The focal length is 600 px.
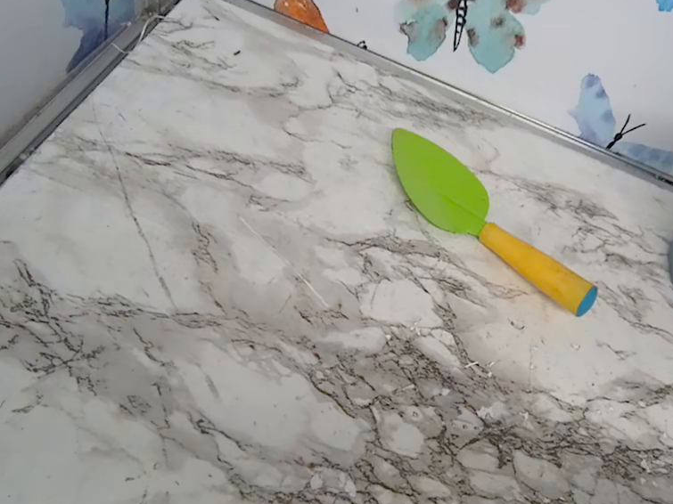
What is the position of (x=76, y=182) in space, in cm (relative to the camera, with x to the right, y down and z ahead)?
(-16.7, -4.0, 44.3)

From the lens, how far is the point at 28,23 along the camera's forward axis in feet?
1.695

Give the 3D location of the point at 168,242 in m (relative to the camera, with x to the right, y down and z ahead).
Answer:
(-0.105, -0.003, 0.423)

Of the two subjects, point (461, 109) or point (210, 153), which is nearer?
point (210, 153)

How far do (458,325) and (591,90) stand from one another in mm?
320

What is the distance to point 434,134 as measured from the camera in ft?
1.801

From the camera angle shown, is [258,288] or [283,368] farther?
[258,288]

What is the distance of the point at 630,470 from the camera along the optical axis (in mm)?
361

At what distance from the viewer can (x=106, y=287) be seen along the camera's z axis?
0.394 metres

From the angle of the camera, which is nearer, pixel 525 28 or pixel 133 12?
pixel 525 28

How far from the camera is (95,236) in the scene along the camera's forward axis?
1.370 feet

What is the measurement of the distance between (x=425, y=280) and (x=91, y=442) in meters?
0.232

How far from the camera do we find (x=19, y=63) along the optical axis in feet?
1.696

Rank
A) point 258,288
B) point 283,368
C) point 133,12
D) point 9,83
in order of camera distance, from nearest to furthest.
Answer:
point 283,368
point 258,288
point 9,83
point 133,12

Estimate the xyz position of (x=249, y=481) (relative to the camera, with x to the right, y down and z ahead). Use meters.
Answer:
(-0.045, 0.118, 0.330)

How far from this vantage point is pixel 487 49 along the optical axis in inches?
23.72

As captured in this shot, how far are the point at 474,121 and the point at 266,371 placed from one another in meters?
0.323

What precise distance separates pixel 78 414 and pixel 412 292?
0.711 ft

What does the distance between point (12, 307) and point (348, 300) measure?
0.642 feet

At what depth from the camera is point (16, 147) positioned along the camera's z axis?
0.495 meters

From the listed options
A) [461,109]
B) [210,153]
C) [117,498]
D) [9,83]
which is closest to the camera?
[117,498]

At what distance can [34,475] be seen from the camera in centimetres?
32.1

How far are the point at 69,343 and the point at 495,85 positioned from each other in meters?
0.458
